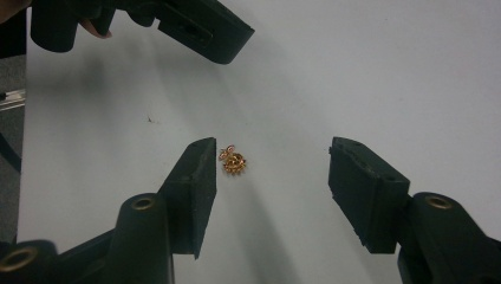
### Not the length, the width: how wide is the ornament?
0.5 in

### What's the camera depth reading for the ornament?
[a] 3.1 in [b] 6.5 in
b

